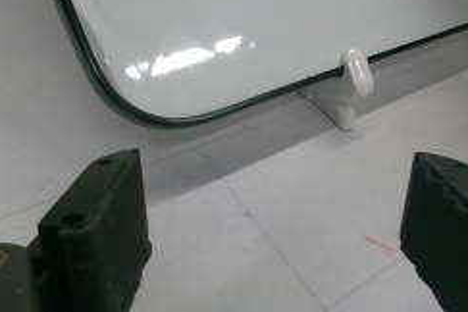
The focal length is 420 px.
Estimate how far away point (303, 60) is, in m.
0.183
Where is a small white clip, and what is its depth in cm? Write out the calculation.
Pixel: (334, 95)
Edges: (325, 112), (369, 68)
Apparent size = √((369 - 325)² + (112 - 68)²) = 62 px
Actual size ≈ 3.1 cm
Depth = focal length · actual size / apparent size = 420 · 3.1 / 62 = 21.0 cm
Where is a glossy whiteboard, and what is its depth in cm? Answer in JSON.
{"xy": [195, 51], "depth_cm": 15.7}
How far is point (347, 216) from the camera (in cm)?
18.5
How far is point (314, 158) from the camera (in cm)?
20.1
